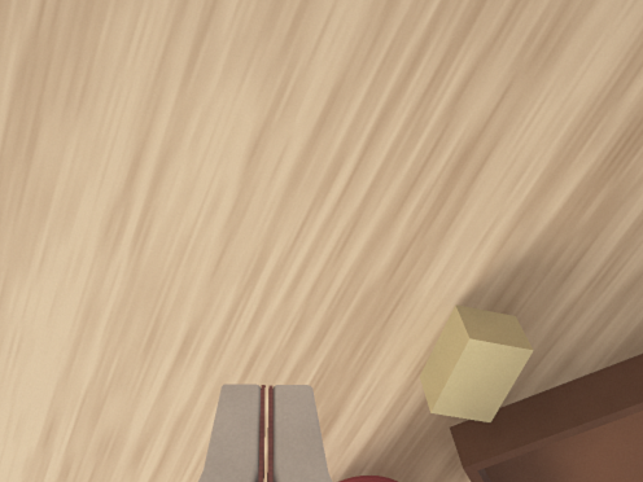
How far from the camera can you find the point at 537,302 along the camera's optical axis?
0.276 metres

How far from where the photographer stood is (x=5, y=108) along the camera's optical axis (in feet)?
0.699

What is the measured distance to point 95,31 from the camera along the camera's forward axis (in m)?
0.204

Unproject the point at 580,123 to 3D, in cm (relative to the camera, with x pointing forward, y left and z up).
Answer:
(23.7, -8.4, 3.8)

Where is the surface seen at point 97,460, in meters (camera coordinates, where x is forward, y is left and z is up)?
(0.301, 0.098, -0.097)

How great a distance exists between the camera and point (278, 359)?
0.917ft

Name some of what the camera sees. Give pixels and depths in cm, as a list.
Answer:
- block (475, 363): 26.3 cm

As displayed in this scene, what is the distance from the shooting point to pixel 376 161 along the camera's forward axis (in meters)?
0.237

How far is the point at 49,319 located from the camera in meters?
0.258

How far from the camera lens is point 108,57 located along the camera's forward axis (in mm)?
208

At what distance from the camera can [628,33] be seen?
222 millimetres
